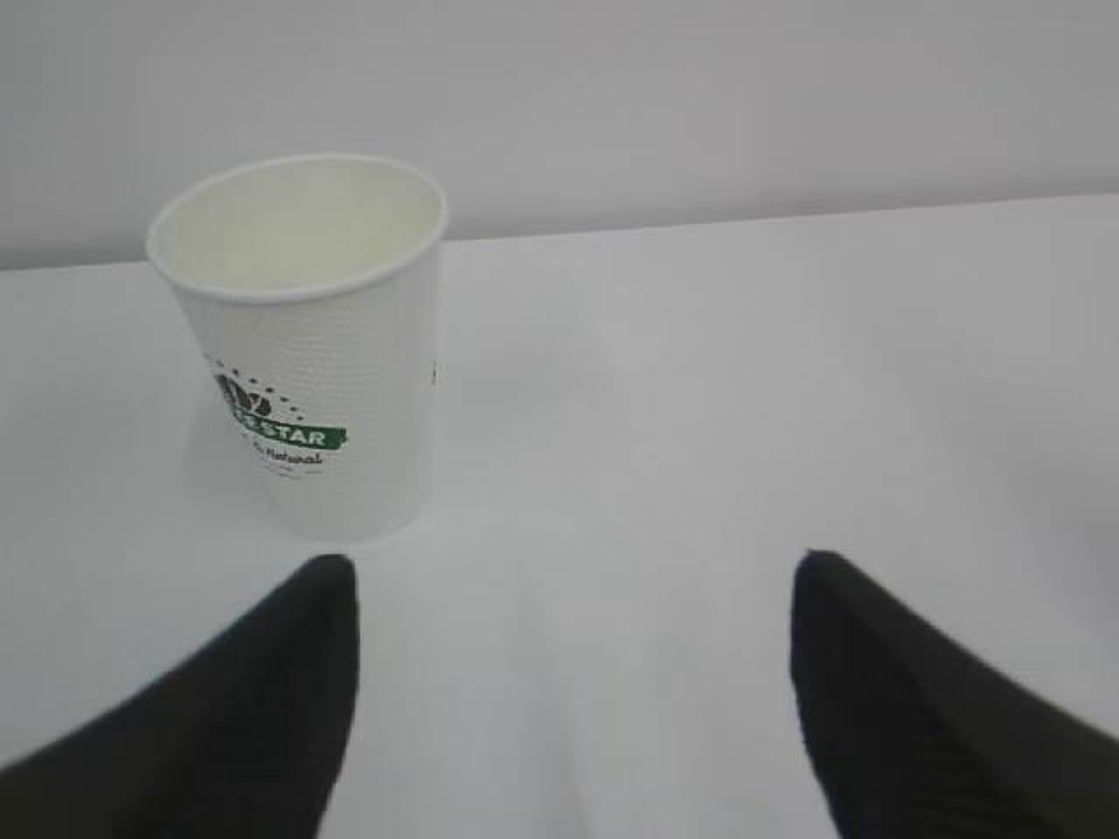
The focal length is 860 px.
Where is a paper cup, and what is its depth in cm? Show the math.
Position in the image: (298, 261)
Edges: (279, 506), (301, 158)
Apparent size = √((301 - 279)² + (506 - 158)²) = 349 px
True size ≈ 11.9 cm
Distance = focal length · true size / apparent size = 860 · 11.9 / 349 = 29.3 cm
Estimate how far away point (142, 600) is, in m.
0.29
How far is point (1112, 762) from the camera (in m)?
0.07
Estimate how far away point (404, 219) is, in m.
0.29
